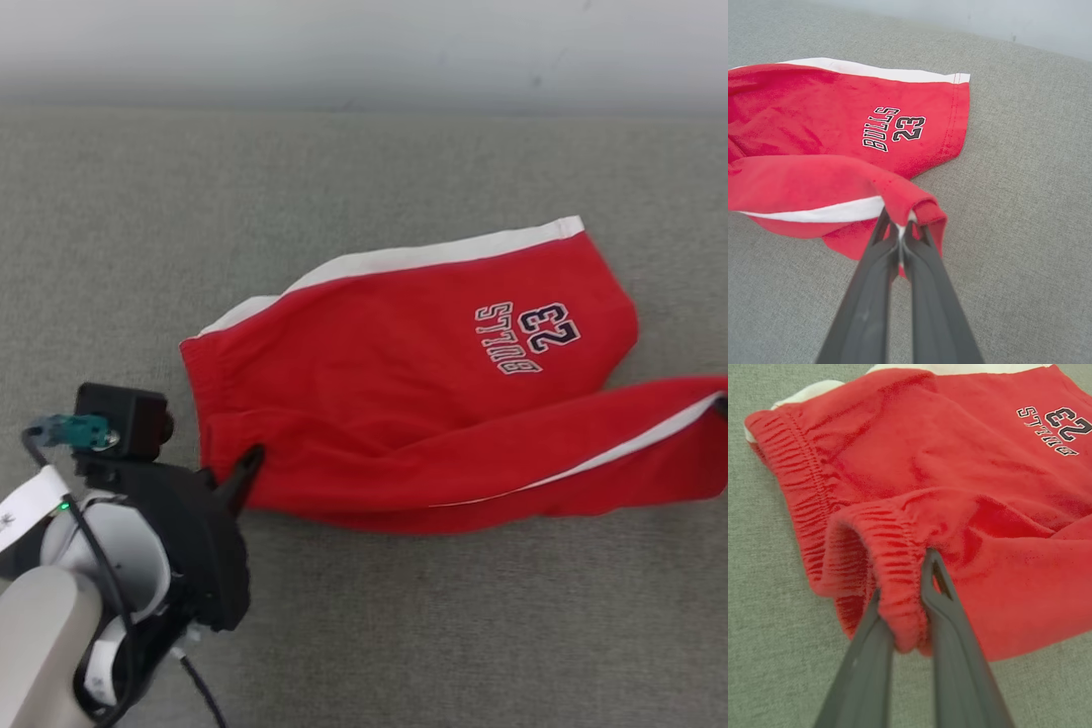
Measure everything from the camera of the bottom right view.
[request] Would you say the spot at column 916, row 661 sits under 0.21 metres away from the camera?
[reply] yes
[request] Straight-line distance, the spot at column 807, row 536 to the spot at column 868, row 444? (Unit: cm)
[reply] 6.5 centimetres
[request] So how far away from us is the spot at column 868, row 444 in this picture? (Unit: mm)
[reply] 160 millimetres
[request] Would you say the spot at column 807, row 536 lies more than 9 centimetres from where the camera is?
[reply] yes
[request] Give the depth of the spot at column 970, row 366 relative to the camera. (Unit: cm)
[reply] 22.6 centimetres
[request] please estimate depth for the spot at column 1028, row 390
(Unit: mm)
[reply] 242 millimetres
